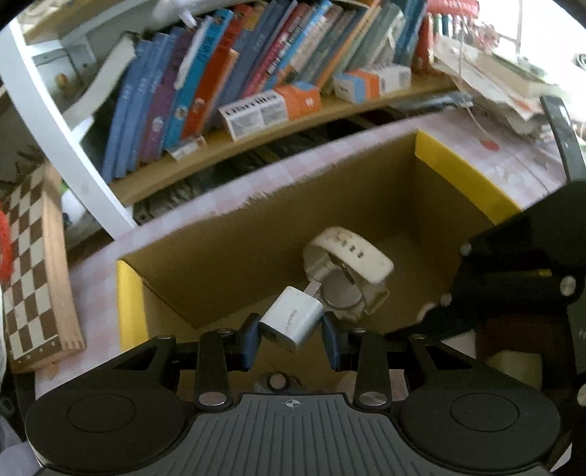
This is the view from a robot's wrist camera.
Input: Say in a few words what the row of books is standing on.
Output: A wooden shelf
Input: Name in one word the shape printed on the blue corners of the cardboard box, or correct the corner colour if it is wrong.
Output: Yellow
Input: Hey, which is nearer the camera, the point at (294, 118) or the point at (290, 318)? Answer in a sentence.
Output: The point at (290, 318) is nearer the lens.
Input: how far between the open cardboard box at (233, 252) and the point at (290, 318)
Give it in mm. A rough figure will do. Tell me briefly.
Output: About 69 millimeters, straight-line.
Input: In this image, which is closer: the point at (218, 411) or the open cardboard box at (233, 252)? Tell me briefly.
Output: The point at (218, 411), by the look of it.
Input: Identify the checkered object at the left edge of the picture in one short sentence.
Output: It is a wooden board with a brown and cream checkered pattern.
